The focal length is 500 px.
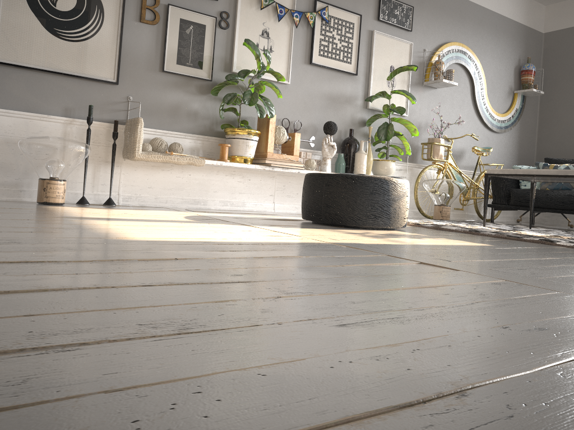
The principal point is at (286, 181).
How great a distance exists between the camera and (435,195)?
5044mm

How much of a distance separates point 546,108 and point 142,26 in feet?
18.1

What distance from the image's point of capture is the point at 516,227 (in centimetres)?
458

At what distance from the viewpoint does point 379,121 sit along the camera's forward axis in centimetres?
516

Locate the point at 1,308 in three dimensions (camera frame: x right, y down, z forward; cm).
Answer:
(-45, 20, 78)

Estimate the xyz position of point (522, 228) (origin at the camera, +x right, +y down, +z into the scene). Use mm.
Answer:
(2153, 430, 4531)

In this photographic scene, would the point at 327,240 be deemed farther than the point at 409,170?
No

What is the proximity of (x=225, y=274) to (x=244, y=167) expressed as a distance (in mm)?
2742

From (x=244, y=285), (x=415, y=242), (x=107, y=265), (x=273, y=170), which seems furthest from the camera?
(x=273, y=170)

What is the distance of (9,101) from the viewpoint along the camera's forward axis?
10.8ft

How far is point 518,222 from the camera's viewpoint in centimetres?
646

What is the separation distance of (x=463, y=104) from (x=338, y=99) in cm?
193

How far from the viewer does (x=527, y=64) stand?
643 cm

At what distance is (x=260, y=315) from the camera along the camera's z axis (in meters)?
0.85

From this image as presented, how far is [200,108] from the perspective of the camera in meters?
4.04

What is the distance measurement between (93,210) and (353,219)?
1.57 metres

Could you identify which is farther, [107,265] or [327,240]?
[327,240]

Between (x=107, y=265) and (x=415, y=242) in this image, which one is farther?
(x=415, y=242)

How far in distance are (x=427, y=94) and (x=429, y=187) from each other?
3.83 ft

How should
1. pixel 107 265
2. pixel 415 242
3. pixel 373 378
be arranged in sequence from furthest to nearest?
1. pixel 415 242
2. pixel 107 265
3. pixel 373 378

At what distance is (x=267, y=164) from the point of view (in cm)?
408

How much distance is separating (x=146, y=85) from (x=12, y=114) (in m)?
0.95

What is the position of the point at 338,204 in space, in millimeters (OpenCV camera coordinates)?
(324, 143, 3097)
